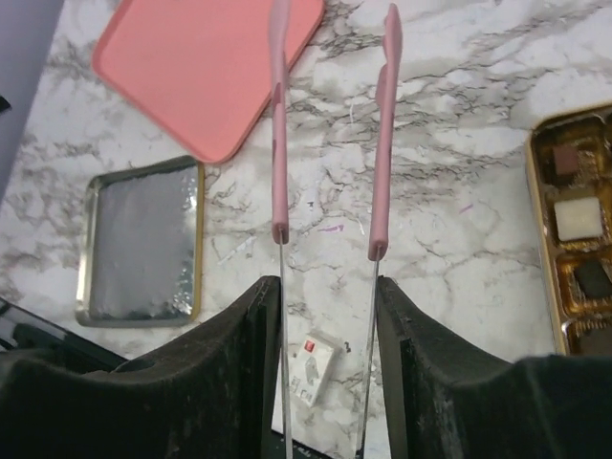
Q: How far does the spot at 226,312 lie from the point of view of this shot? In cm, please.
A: 10.5 centimetres
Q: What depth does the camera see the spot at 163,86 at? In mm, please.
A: 526 millimetres
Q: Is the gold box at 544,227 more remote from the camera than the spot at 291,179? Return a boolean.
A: false
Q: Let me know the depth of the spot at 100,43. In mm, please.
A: 591 millimetres
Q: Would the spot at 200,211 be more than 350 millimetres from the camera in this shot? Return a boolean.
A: true
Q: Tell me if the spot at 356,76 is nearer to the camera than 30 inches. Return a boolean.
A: true
